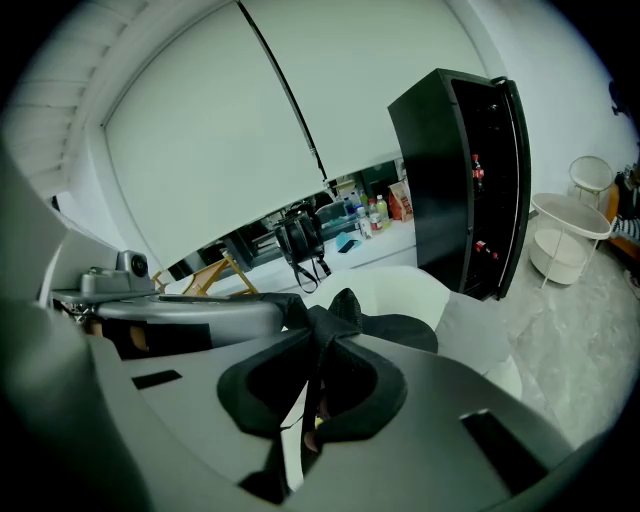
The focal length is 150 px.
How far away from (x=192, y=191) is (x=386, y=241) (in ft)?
4.287

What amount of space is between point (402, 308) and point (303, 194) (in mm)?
784

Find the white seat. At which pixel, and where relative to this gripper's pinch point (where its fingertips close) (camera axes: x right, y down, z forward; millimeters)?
[419,290], offset (327, 69, 309)

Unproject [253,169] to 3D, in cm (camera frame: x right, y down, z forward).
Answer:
(-38.4, -49.2, 80.1)

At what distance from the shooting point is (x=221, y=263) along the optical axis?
607mm

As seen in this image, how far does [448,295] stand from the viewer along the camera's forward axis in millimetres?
369

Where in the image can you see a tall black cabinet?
(470, 179)

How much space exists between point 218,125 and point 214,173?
0.305 meters

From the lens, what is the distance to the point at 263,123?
0.682 meters

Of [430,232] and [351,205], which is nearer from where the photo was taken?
[430,232]

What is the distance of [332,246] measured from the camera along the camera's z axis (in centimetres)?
97.9

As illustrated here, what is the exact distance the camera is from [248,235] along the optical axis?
1265 mm

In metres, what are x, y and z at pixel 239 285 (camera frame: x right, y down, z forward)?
(-0.568, 0.246, 1.014)

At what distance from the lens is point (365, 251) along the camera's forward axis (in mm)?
838

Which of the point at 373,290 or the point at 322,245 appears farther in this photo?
the point at 322,245

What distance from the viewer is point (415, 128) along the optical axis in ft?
1.329

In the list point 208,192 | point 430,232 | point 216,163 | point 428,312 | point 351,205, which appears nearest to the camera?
point 428,312

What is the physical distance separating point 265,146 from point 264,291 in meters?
0.912

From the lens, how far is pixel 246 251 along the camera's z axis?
46.70 inches
